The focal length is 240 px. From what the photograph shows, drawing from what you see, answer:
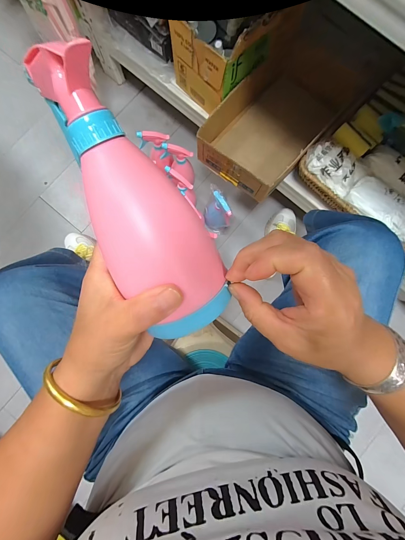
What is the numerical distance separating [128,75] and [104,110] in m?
1.030

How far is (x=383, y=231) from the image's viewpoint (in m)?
0.383

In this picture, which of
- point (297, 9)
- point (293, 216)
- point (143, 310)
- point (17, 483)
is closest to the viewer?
point (143, 310)

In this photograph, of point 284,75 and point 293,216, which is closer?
point 284,75

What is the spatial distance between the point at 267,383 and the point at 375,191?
1.842 feet

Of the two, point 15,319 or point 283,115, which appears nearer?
point 15,319

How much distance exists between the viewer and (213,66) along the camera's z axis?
58.0cm

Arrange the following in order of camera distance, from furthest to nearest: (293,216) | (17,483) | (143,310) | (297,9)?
(293,216)
(297,9)
(17,483)
(143,310)

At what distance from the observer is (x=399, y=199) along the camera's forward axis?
0.612 meters

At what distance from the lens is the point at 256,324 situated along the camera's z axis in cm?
17.4

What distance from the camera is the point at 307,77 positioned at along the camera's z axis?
2.249ft

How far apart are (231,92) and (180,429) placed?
74.0 cm

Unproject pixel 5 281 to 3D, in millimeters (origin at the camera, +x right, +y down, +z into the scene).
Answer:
(-299, 17, 368)

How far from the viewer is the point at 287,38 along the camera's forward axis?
65.5 cm

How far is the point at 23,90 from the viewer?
964 mm

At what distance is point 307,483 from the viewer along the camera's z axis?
175 mm

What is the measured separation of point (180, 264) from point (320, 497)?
0.185m

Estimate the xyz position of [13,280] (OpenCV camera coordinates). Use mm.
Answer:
(-288, 16, 370)

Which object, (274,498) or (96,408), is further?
(96,408)

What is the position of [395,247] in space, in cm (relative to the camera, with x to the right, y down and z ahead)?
(29.2, -3.3, 36.9)

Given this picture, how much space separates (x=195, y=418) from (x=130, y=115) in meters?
1.037

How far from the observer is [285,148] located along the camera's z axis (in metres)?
0.733

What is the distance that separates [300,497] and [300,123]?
33.05 inches
